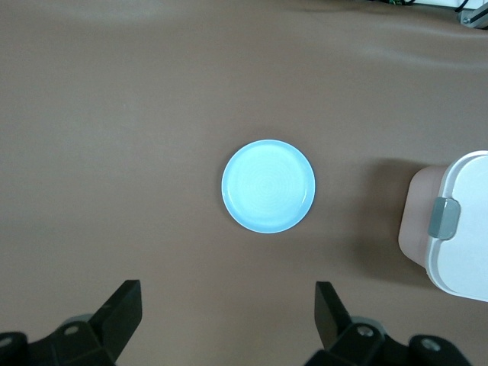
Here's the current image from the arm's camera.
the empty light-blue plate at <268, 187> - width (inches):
7.4
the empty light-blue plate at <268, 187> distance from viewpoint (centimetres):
59.8
